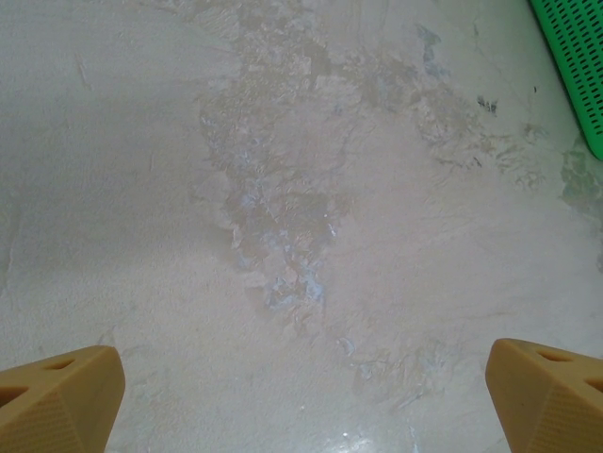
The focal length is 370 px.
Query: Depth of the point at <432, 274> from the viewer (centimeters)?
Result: 29.3
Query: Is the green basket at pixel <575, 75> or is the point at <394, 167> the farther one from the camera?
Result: green basket at pixel <575, 75>
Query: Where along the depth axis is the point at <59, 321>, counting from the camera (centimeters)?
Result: 18.0
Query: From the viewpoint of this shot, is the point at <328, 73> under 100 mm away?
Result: No
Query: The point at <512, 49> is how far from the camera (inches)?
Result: 16.6
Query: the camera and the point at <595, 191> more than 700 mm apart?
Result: No
